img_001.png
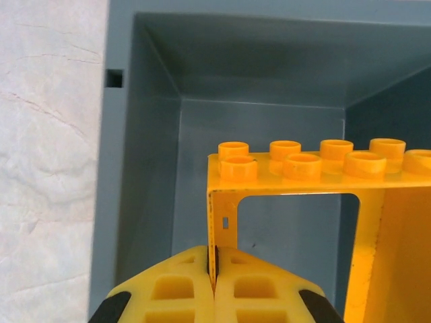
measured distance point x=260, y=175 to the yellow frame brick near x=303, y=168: 1.1 cm
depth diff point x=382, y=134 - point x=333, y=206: -4.7 cm
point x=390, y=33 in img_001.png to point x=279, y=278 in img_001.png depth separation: 3.5 cm
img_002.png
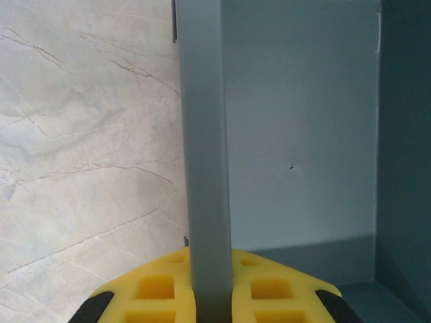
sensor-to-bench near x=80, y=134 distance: 16.4 cm
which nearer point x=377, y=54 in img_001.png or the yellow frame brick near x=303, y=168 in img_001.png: the yellow frame brick near x=303, y=168 in img_001.png
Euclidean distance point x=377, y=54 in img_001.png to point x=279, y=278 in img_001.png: 10.8 cm
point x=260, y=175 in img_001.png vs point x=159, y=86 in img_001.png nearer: point x=260, y=175 in img_001.png
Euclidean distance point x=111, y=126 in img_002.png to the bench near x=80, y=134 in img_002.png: 1.9 cm
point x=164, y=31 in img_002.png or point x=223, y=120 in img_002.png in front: point x=223, y=120 in img_002.png
